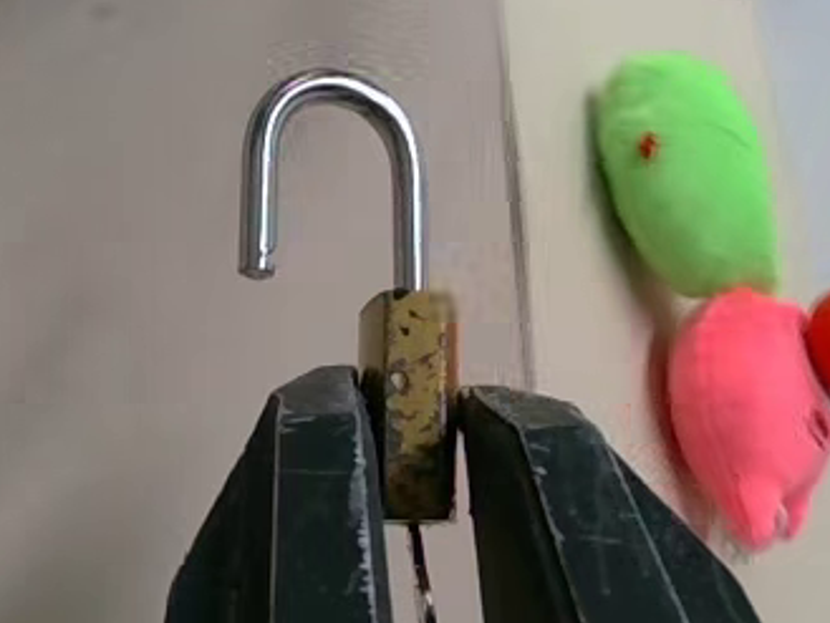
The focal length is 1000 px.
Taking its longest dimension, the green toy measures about ninety-three millimetres.
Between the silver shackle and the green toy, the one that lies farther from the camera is the green toy.
